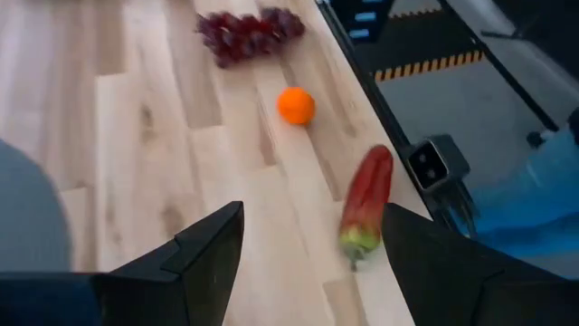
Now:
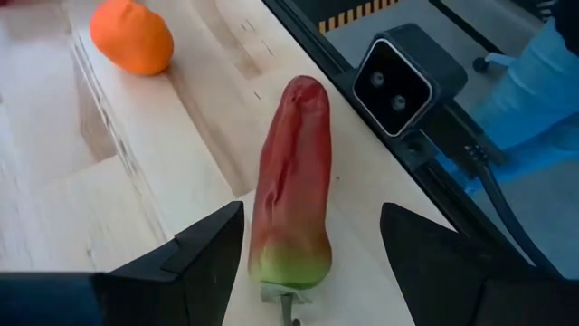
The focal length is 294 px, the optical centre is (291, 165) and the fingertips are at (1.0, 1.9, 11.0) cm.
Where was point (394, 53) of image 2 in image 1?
[433, 149]
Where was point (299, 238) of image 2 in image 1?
[368, 227]
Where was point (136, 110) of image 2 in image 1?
[287, 142]
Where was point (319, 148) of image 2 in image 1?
[384, 187]
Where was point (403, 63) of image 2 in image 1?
[436, 155]
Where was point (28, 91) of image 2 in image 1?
[235, 120]
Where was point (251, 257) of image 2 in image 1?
[341, 232]
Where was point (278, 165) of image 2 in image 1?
[362, 191]
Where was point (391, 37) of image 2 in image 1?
[433, 139]
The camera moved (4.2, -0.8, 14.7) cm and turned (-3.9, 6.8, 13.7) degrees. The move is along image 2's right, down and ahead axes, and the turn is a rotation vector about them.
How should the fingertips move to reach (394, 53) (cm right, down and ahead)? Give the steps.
In image 1: (433, 149)
Lens distortion: small
With the camera's turn undone = (433, 149) rotated by (3.9, -6.8, -13.7) degrees = (384, 102)
Disparity in y = 102 - 53 = 49 px
Pixels from centre = 102 - 165 = -63 px
Depth = (focal length × move down - pixels from centre × move ahead) / disparity = (294 × (-0.8) - (-63) × 14.7) / 49 = (-235.2 - (-926.1)) / 49 = 690.9 / 49 = 14.1 cm
Right of the camera = (x - centre x) × depth / focal length = (394 - 291) × 14.1 / 294 = 4.9 cm
Down from the camera = (y - centre y) × depth / focal length = (53 - 165) × 14.1 / 294 = -5.4 cm
Offset = (right, down, depth) - fingertips = (4.9, -5.4, 14.1) - (1.0, 1.9, 11.0) = (3.9, -7.3, 3.1) cm
Between the fingers? no
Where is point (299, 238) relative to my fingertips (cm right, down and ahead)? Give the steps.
In image 1: (368, 227)
Lens distortion: small
With the camera's turn undone = (368, 227) rotated by (3.9, -6.8, -13.7) degrees = (341, 190)
Disparity in y = 190 - 238 = -48 px
Pixels from centre = 190 - 165 = 25 px
Depth = (focal length × move down - pixels from centre × move ahead) / disparity = (294 × (-0.8) - 25 × 14.7) / (-48) = (-235.2 - 367.5) / (-48) = -602.7 / (-48) = 12.6 cm
Right of the camera = (x - centre x) × depth / focal length = (299 - 291) × 12.6 / 294 = 0.3 cm
Down from the camera = (y - centre y) × depth / focal length = (238 - 165) × 12.6 / 294 = 3.1 cm
Offset = (right, down, depth) - fingertips = (0.3, 3.1, 12.6) - (1.0, 1.9, 11.0) = (-0.7, 1.2, 1.6) cm
Between the fingers? maybe
